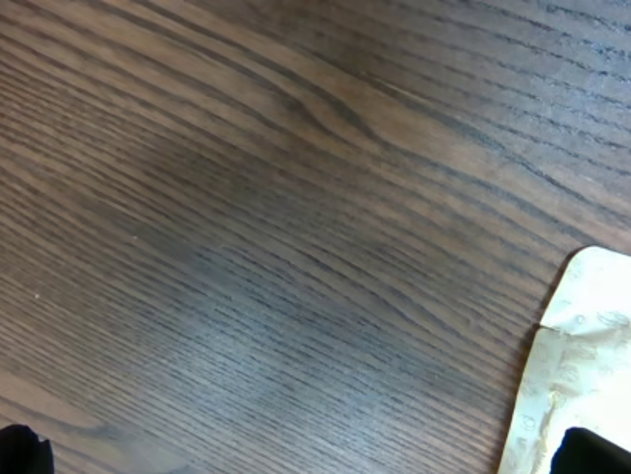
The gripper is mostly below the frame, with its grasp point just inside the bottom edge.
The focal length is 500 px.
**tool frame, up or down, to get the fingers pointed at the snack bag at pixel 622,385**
down

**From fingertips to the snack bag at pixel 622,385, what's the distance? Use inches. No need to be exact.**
~5 inches

